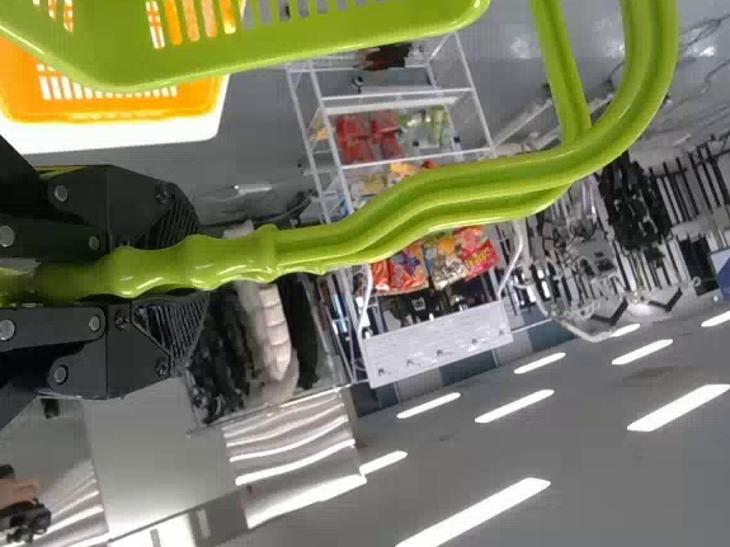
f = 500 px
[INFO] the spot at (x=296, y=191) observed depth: 3.84 m
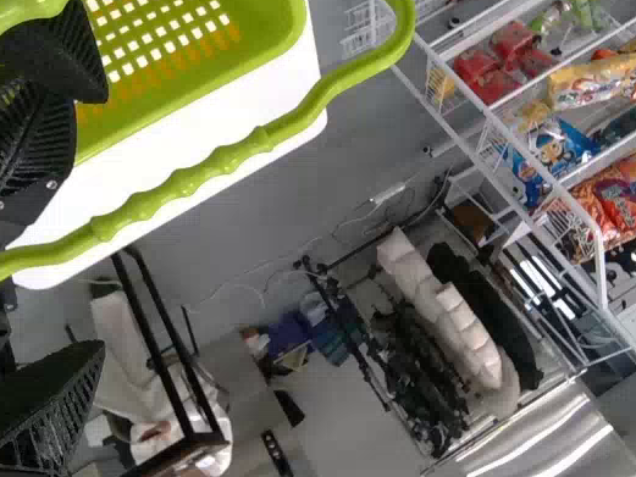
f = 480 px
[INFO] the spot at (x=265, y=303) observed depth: 3.69 m
